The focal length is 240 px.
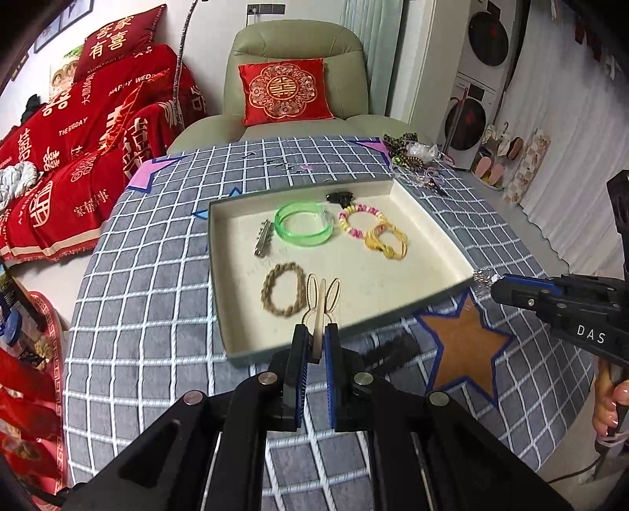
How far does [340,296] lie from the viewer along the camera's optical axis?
25.1 centimetres

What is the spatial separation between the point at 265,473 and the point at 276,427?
14.2cm

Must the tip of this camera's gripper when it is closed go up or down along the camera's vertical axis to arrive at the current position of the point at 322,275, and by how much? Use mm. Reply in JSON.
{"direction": "up", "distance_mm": 28}

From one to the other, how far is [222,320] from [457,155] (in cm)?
216.8

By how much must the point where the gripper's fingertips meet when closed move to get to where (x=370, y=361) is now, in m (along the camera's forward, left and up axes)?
(0.074, -0.048, -0.049)

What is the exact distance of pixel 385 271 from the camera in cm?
27.8

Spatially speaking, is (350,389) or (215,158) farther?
(215,158)

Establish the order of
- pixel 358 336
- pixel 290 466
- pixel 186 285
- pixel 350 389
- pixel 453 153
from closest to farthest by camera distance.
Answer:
pixel 350 389, pixel 290 466, pixel 358 336, pixel 186 285, pixel 453 153

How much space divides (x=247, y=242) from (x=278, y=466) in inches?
9.66

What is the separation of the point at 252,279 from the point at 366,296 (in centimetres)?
12.3

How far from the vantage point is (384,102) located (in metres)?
1.140

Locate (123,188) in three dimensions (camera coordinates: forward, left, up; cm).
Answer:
(75.4, 83.5, 34.7)

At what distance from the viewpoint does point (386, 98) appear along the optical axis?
112.5 cm

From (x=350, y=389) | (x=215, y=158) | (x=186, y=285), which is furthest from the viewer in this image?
(x=215, y=158)

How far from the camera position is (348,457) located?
0.154 meters

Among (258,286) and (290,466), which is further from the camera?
(258,286)

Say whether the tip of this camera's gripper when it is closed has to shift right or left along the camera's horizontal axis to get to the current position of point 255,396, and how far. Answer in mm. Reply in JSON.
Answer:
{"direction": "left", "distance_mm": 18}

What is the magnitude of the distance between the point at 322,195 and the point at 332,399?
1.031ft

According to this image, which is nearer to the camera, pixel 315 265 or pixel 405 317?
pixel 405 317

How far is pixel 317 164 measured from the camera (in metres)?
0.440

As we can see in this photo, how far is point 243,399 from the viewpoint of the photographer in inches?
2.44

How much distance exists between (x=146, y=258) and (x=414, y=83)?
4.581 ft

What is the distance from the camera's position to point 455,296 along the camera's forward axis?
0.265 metres

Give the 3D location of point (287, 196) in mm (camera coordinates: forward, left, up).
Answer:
(326, 41, 101)

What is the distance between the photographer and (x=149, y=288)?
0.777ft

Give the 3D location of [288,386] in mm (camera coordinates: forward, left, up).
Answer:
(72, 9, -38)

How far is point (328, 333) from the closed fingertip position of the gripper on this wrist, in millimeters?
19
